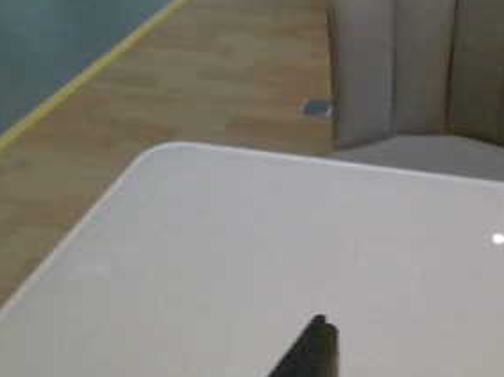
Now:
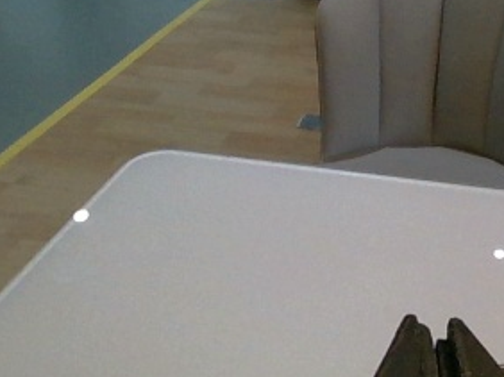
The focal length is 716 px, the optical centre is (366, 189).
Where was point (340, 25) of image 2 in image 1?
[353, 10]
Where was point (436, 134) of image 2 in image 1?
[450, 123]
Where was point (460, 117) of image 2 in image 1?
[474, 104]
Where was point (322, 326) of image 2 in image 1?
[354, 333]
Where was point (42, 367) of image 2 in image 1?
out of view
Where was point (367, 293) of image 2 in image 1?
[399, 298]
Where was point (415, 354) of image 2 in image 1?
on the gripper
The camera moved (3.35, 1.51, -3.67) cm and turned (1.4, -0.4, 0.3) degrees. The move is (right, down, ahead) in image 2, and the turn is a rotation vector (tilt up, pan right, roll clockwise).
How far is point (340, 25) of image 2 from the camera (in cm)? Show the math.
Match in image 1: (353, 10)
Lens distortion: small
Without the rotation = (353, 10) rotated by (-1.4, 0.4, -0.3) degrees = (357, 29)
Shift in x = 357 - 340 = 17 px
Pixels from centre = 357 - 366 = -9 px
Depth = (focal length × move right - pixels from centre × move ahead) / shift = (716 × 3.35 - (-9) × (-3.67)) / 17 = (2398.6 - 33.03) / 17 = 2365.57 / 17 = 139.2 cm
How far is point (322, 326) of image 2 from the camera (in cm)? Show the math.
Match in image 1: (354, 333)
Lens distortion: small
Without the rotation = (354, 333) rotated by (-1.4, 0.4, -0.3) degrees = (360, 351)
Shift in x = 360 - 322 = 38 px
Pixels from centre = 360 - 366 = -6 px
Depth = (focal length × move right - pixels from centre × move ahead) / shift = (716 × 3.35 - (-6) × (-3.67)) / 38 = (2398.6 - 22.02) / 38 = 2376.58 / 38 = 62.5 cm
